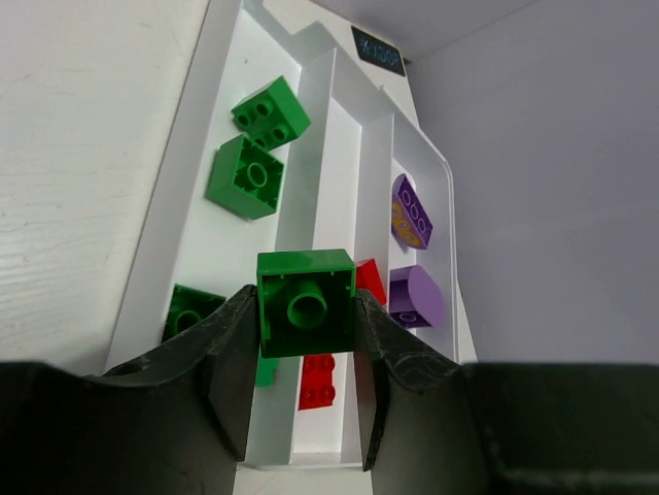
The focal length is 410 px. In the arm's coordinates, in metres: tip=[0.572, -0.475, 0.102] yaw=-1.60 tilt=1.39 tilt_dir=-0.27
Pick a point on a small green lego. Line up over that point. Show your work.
Small green lego: pixel (305, 286)
Spot straight below the gripper: (307, 296)
Gap right in the picture ≈ -0.015 m
Gap up in the picture ≈ -0.001 m
Picture right, in the arm's axes = (cos(yaw), sin(yaw)) = (cos(-1.60), sin(-1.60)) = (-0.029, -1.000)
Picture up, in the arm's axes = (-sin(yaw), cos(yaw)) = (1.000, -0.029)
Move = gap right × picture right + gap up × picture up = -0.015 × (-0.029, -1.000) + (-0.001) × (1.000, -0.029) = (-0.001, 0.015) m
Target = tip + move = (0.572, -0.475) + (-0.001, 0.015) = (0.571, -0.460) m
Length of the move = √((-0.001)² + 0.015²) = 0.015 m
Lined up already (within 0.02 m)? 0.015 < 0.02, so yes
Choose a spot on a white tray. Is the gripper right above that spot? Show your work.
White tray: pixel (360, 141)
Spot straight below the gripper: (307, 296)
Gap right in the picture ≈ 0.136 m
Gap up in the picture ≈ 0.177 m
Picture right, in the arm's axes = (cos(yaw), sin(yaw)) = (cos(-1.60), sin(-1.60)) = (-0.029, -1.000)
Picture up, in the arm's axes = (-sin(yaw), cos(yaw)) = (1.000, -0.029)
Move = gap right × picture right + gap up × picture up = 0.136 × (-0.029, -1.000) + 0.177 × (1.000, -0.029) = (0.173, -0.141) m
Target = tip + move = (0.572, -0.475) + (0.173, -0.141) = (0.745, -0.616) m
Length of the move = √(0.173² + (-0.141)²) = 0.223 m
Lined up (within 0.02 m)? 0.223 ≥ 0.02, so no
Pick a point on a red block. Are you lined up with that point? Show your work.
Red block: pixel (369, 278)
Spot straight below the gripper: (307, 296)
Gap right in the picture ≈ 0.104 m
Gap up in the picture ≈ 0.041 m
Picture right, in the arm's axes = (cos(yaw), sin(yaw)) = (cos(-1.60), sin(-1.60)) = (-0.029, -1.000)
Picture up, in the arm's axes = (-sin(yaw), cos(yaw)) = (1.000, -0.029)
Move = gap right × picture right + gap up × picture up = 0.104 × (-0.029, -1.000) + 0.041 × (1.000, -0.029) = (0.038, -0.105) m
Target = tip + move = (0.572, -0.475) + (0.038, -0.105) = (0.610, -0.580) m
Length of the move = √(0.038² + (-0.105)²) = 0.112 m
Lined up (within 0.02 m)? 0.112 ≥ 0.02, so no
